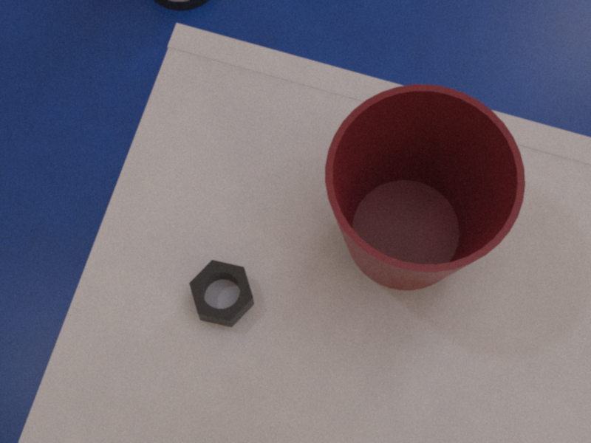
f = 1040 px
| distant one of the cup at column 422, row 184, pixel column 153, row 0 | pixel column 153, row 0 |
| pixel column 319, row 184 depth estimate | 493 mm |
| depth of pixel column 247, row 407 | 461 mm |
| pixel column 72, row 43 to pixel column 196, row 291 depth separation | 359 mm |
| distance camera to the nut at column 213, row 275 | 469 mm |
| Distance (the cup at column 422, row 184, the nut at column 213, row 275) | 108 mm |
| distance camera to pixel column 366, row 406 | 461 mm |
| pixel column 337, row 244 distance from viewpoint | 484 mm |
